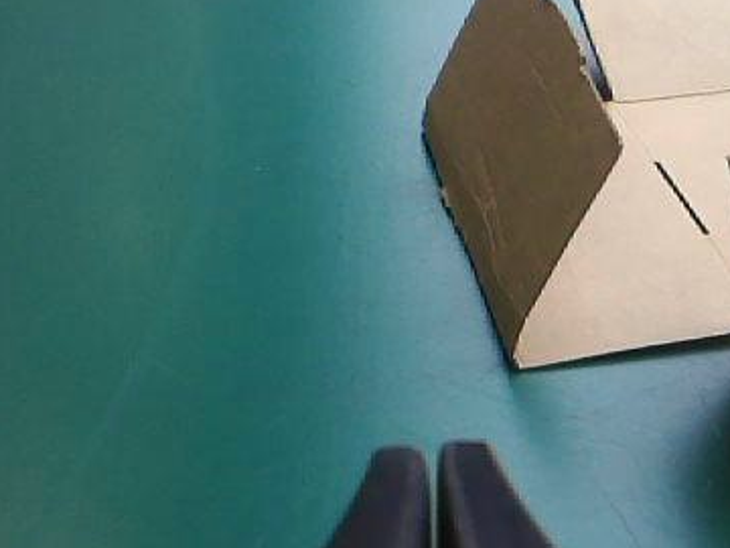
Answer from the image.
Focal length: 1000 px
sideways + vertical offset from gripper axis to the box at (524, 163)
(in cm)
4.1 cm right, then 3.7 cm down
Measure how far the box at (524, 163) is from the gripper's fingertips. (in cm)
29.4 cm
